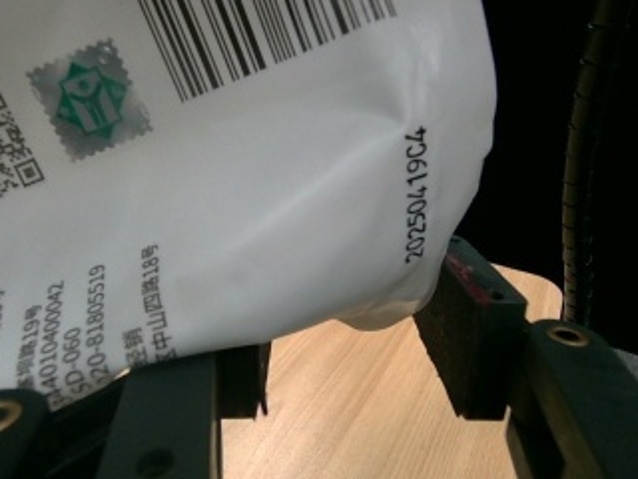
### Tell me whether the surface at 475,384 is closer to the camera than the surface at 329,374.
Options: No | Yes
Yes

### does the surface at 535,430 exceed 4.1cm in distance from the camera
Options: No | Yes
Yes

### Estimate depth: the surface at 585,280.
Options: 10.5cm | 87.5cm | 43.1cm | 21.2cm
21.2cm

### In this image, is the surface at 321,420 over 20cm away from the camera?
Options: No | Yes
Yes

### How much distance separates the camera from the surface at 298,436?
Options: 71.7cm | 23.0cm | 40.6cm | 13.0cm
23.0cm

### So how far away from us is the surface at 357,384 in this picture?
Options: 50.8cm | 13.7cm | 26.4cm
26.4cm

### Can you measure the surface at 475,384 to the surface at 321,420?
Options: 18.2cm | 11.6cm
18.2cm

